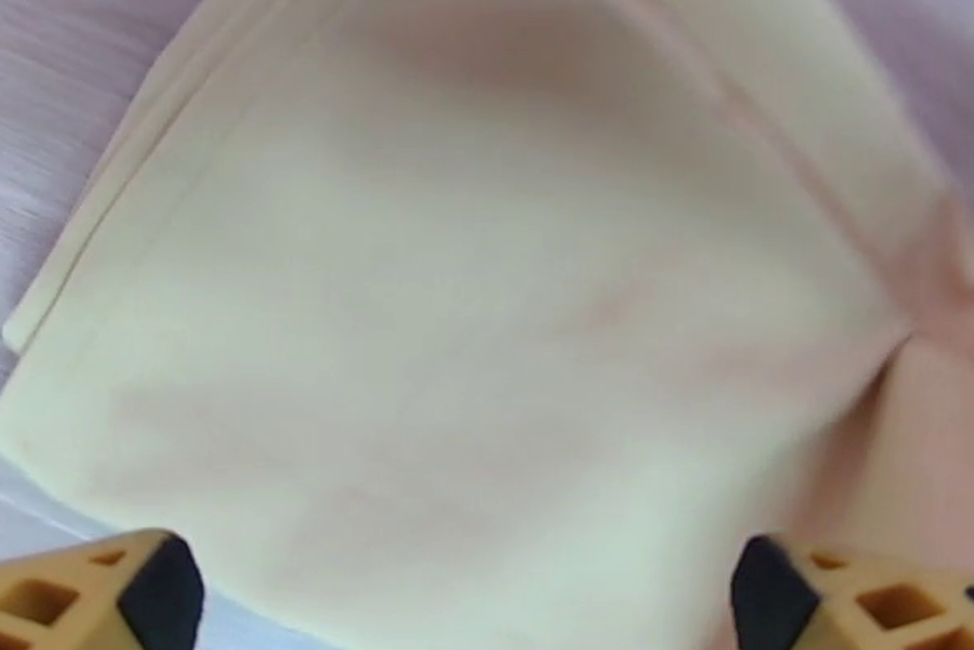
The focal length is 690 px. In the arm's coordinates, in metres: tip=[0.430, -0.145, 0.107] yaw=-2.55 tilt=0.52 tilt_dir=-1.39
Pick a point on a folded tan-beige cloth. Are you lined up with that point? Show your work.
Folded tan-beige cloth: pixel (500, 269)
Going straight down, the gripper lands at: (387, 414)
Gap right in the image ≈ 0.031 m
Gap up in the image ≈ 0.039 m
Image right, in the arm's axes = (cos(yaw), sin(yaw)) = (cos(-2.55), sin(-2.55)) = (-0.830, -0.558)
Image up, in the arm's axes = (-sin(yaw), cos(yaw)) = (0.558, -0.830)
Move = gap right × image right + gap up × image up = 0.031 × (-0.830, -0.558) + 0.039 × (0.558, -0.830) = (-0.004, -0.050) m
New position = tip + move = (0.430, -0.145) + (-0.004, -0.050) = (0.426, -0.195) m
Length of the move = √((-0.004)² + (-0.050)²) = 0.050 m
Lined up (within 0.02 m)? 0.050 ≥ 0.02, so no
